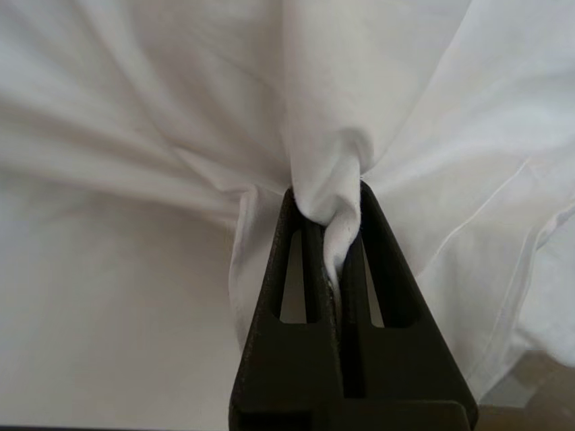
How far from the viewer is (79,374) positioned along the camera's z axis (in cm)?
20.6

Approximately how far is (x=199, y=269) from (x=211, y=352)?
1.61 inches

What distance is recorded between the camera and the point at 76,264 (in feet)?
0.732

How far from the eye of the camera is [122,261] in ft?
0.729

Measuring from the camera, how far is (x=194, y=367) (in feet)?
0.692

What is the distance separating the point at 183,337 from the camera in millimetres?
213

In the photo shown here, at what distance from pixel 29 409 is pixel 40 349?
1.04 inches

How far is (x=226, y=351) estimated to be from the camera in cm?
21.4

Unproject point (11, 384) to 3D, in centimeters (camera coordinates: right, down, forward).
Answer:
(-12.8, 7.9, 20.4)

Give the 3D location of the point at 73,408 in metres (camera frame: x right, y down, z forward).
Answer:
(-0.098, 0.089, 0.202)

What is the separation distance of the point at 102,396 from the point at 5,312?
6.6 centimetres

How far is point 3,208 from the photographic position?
0.237 metres

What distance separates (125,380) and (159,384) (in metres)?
0.016

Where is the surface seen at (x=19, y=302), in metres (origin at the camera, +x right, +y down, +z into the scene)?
(-0.133, 0.043, 0.218)

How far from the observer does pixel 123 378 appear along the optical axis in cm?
20.7

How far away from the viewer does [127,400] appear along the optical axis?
0.205m
